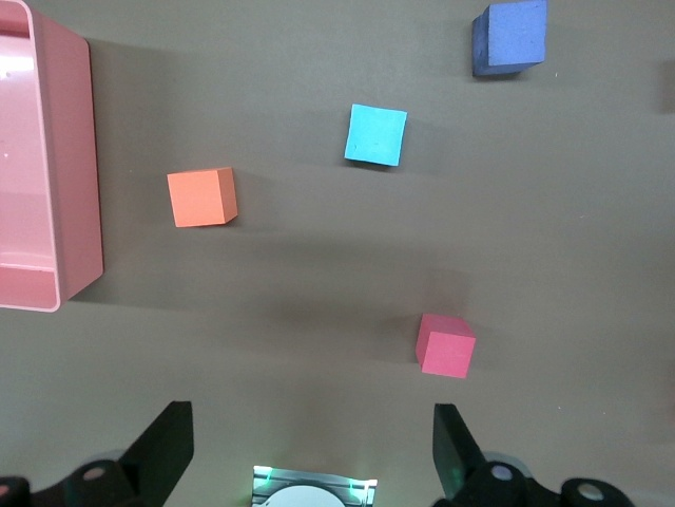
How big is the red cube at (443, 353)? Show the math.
True size ≈ 8.1 cm
Edge pixels: (441, 375), (449, 316)
Size in pixels = √((449 − 441)² + (375 − 316)²) = 60 px
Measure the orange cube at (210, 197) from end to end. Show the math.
True size ≈ 7.6 cm
Edge pixels: (171, 201), (235, 195)
Size in pixels = √((235 − 171)² + (201 − 195)²) = 64 px
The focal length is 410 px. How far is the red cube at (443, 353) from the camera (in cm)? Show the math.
Depth = focal length × true size / size in pixels = 410 × 8.1 / 60 = 55.4 cm
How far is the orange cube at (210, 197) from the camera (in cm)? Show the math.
Depth = focal length × true size / size in pixels = 410 × 7.6 / 64 = 48.7 cm
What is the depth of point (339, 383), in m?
0.599
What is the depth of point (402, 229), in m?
0.537
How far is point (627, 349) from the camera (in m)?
0.574
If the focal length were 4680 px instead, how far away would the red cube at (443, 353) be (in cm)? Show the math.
Depth = focal length × true size / size in pixels = 4680 × 8.1 / 60 = 631.8 cm
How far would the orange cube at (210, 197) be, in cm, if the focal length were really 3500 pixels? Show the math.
Depth = focal length × true size / size in pixels = 3500 × 7.6 / 64 = 415.6 cm
